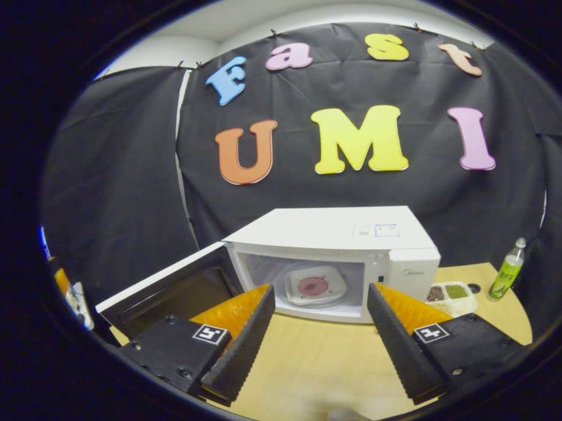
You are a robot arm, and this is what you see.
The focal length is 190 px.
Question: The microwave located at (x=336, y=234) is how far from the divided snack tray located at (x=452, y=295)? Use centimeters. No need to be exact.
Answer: It's about 41 centimeters.

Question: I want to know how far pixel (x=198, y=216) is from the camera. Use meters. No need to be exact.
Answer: About 1.03 meters from the camera.

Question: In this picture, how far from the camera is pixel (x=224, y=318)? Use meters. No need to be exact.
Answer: It's about 0.09 meters away.

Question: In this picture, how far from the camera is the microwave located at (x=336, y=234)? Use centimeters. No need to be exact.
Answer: The camera is 35 centimeters from the microwave located at (x=336, y=234).

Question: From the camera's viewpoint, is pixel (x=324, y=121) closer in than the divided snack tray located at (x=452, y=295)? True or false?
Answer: False.

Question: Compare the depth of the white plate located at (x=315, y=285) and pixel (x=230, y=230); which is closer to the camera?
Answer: the white plate located at (x=315, y=285)

